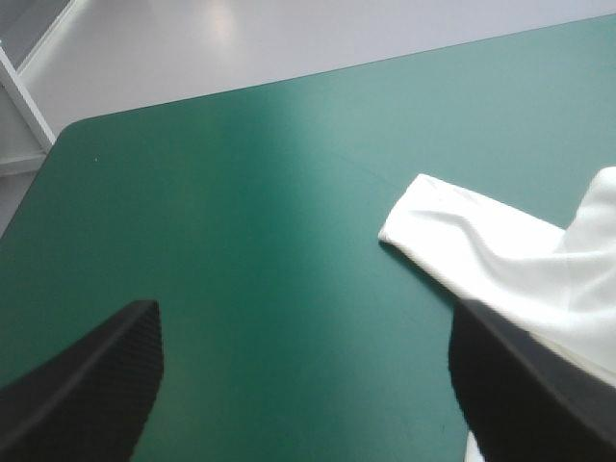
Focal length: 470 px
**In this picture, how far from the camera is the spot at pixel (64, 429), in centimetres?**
~7.6 centimetres

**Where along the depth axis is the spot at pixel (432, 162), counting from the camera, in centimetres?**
~49.6 centimetres

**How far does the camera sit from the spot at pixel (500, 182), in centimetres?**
~45.4 centimetres

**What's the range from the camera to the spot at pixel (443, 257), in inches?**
~15.5 inches

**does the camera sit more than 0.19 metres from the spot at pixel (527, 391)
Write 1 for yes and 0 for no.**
0

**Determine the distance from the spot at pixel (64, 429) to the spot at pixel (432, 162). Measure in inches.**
~18.1 inches

